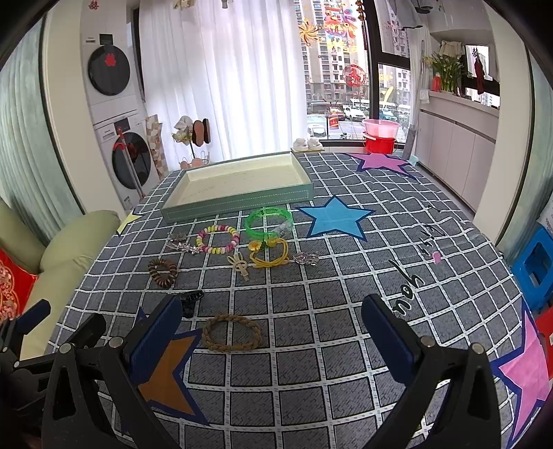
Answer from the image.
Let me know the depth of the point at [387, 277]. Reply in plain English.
From the lens, the point at [387, 277] is about 23 cm away.
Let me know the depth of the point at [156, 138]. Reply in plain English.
From the lens, the point at [156, 138] is about 161 cm away.
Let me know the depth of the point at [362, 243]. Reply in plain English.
From the lens, the point at [362, 243] is about 28 cm away.
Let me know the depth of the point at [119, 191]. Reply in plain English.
From the lens, the point at [119, 191] is about 128 cm away.
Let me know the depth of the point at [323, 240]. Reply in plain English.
From the lens, the point at [323, 240] is about 29 cm away.
